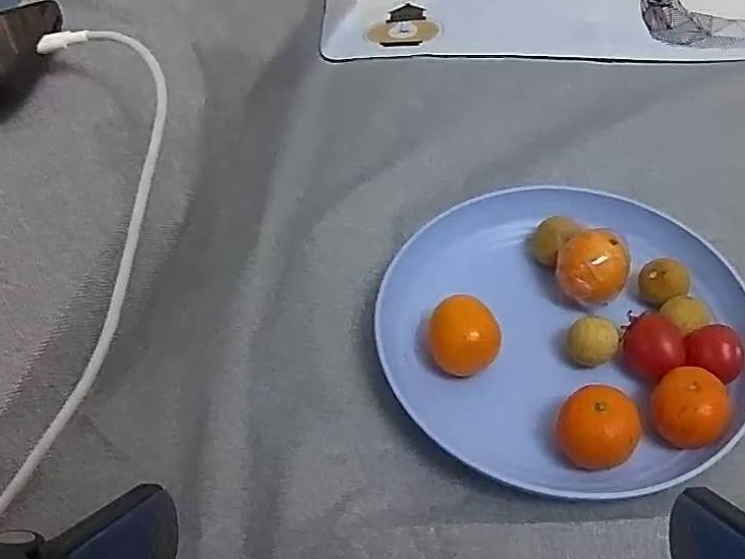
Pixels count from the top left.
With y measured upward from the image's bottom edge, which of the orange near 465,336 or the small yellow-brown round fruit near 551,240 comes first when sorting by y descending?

the small yellow-brown round fruit

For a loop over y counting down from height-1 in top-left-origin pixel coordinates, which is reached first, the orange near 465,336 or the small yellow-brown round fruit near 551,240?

the orange

